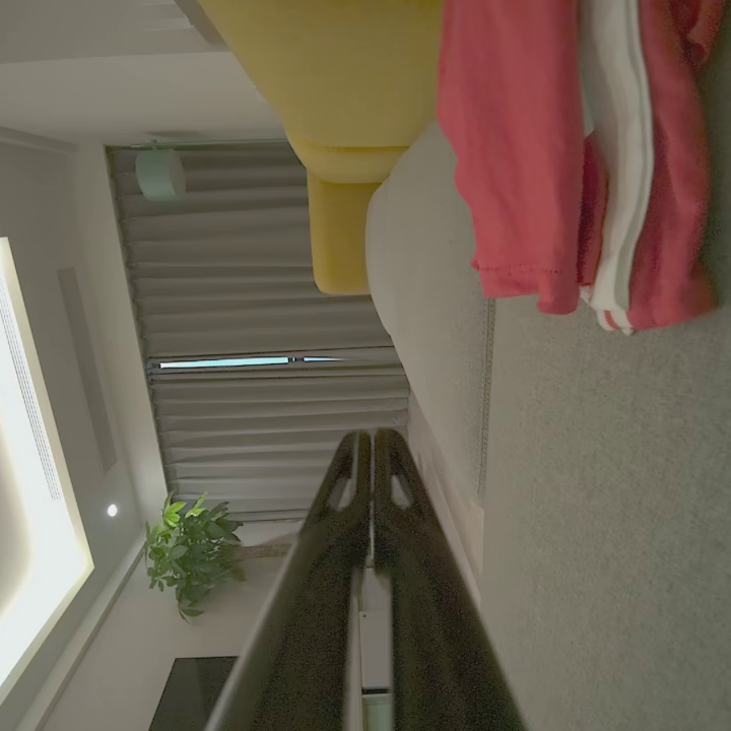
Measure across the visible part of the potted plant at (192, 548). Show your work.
Real size ~ 70.7 cm
Edge pixels: (150, 582), (230, 519)
Apparent size = sqrt((230 - 150)**2 + (582 - 519)**2) = 102 px
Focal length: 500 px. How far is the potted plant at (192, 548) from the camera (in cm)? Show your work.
Depth = focal length * real size / apparent size = 500 * 70.7 / 102 = 346.6 cm
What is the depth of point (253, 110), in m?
2.36
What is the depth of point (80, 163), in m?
3.27
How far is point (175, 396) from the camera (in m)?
3.91
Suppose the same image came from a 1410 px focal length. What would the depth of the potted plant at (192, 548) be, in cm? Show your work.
Depth = focal length * real size / apparent size = 1410 * 70.7 / 102 = 977.3 cm
